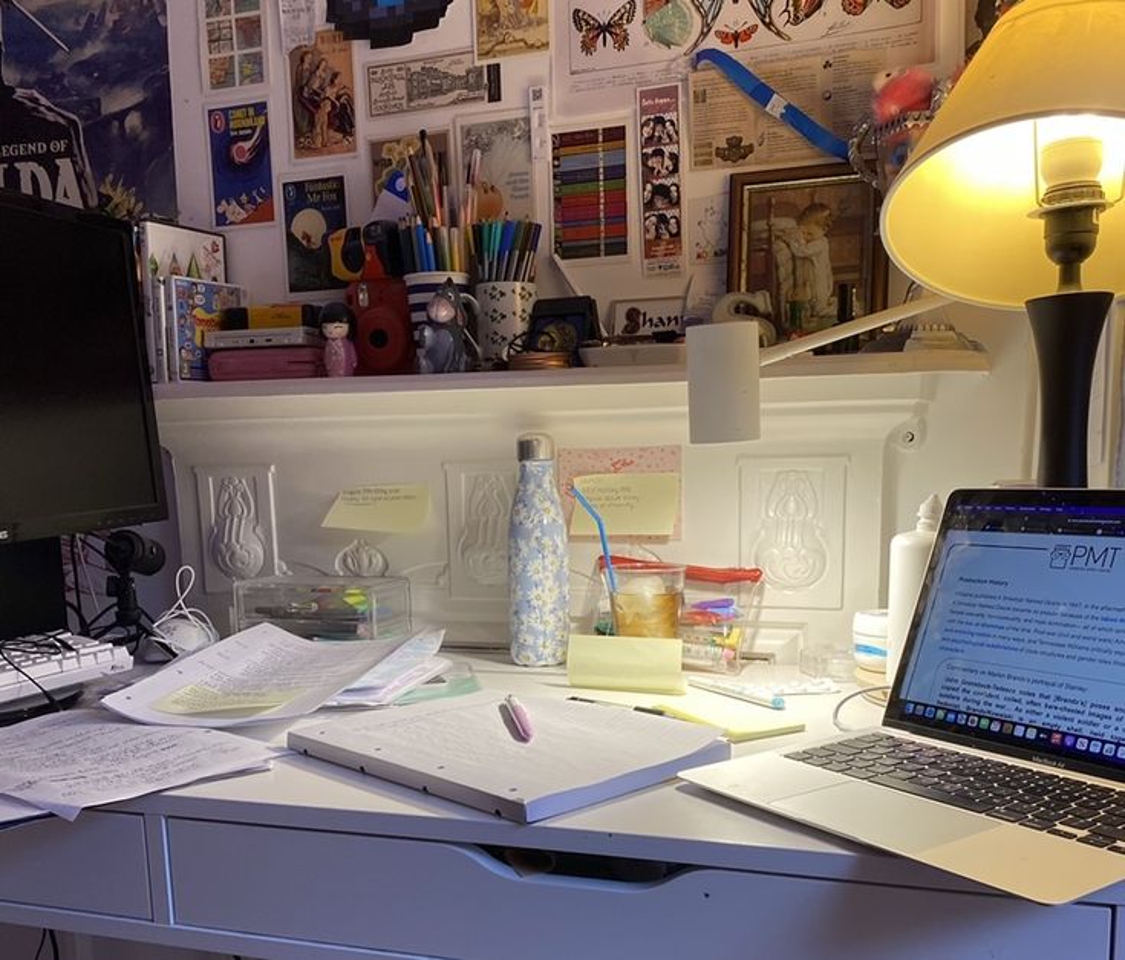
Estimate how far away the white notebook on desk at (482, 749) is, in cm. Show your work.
Opposite edges: (307, 721), (729, 757)
Physical size: about 35.9 cm
Apparent size = sqrt((729 - 307)^2 + (757 - 721)^2) = 424 px
Focal length: about 890 px
Distance from the camera = focal length * physical size / apparent size = 890 * 35.9 / 424 = 75.4 cm
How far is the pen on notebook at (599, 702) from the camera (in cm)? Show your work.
Opposite edges: (568, 696), (669, 713)
Physical size: about 10.4 cm
Apparent size = sqrt((669 - 568)^2 + (713 - 696)^2) = 102 px
Distance from the camera = focal length * physical size / apparent size = 890 * 10.4 / 102 = 90.7 cm
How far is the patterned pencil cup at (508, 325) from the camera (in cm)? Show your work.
Opposite edges: (498, 281), (498, 363)
Physical size: about 10.4 cm
Apparent size = 363 - 281 = 82 px
Distance from the camera = focal length * physical size / apparent size = 890 * 10.4 / 82 = 112.9 cm
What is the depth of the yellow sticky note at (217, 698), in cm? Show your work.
Opposite edges: (160, 701), (288, 700)
Physical size: about 13.1 cm
Apparent size = sqrt((288 - 160)^2 + (701 - 700)^2) = 128 px
Distance from the camera = focal length * physical size / apparent size = 890 * 13.1 / 128 = 91.1 cm
